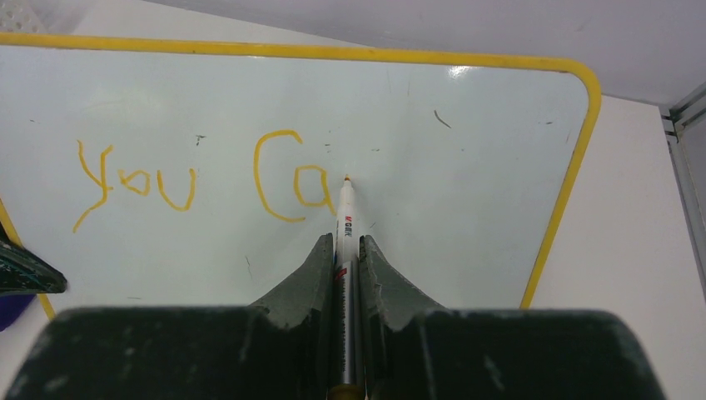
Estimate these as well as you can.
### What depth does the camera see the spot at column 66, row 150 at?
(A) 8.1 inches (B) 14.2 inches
A

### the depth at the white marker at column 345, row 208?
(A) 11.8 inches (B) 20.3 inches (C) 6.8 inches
C

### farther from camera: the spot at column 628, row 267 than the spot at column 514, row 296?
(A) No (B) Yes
B

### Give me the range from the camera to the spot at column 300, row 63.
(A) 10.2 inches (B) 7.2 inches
B

